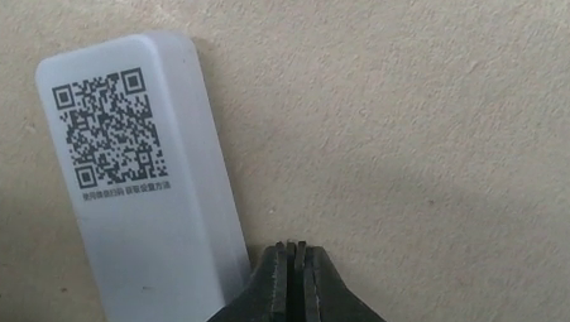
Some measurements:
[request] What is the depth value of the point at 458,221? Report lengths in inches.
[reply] 5.9 in.
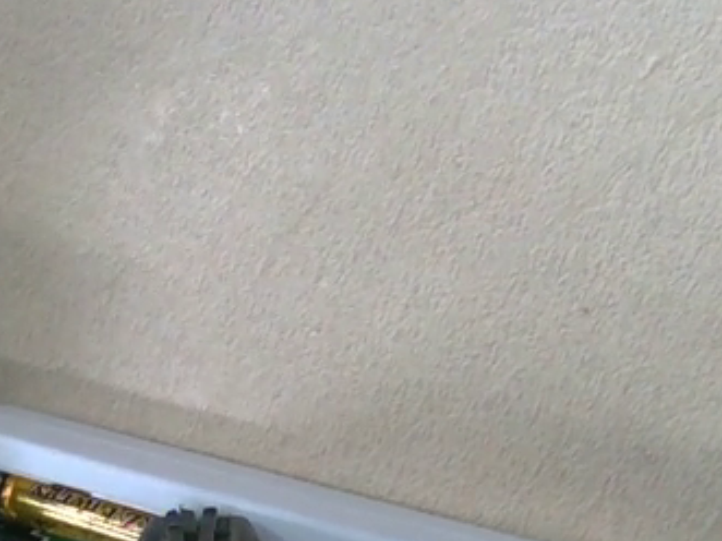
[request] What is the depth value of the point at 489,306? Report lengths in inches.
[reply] 6.3 in.
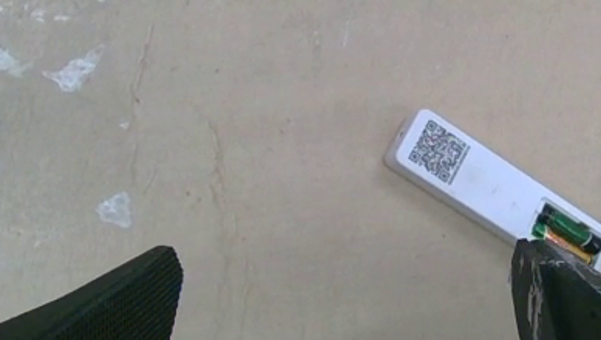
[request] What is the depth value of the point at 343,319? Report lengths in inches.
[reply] 14.0 in.
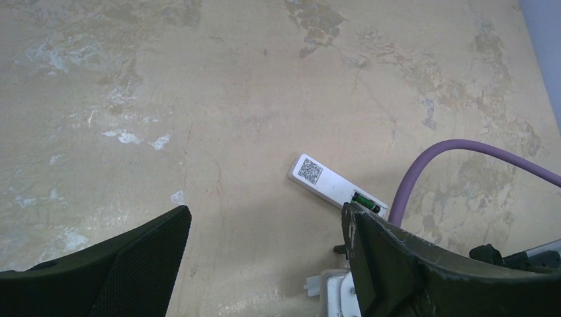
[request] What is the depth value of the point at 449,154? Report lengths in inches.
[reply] 19.1 in.
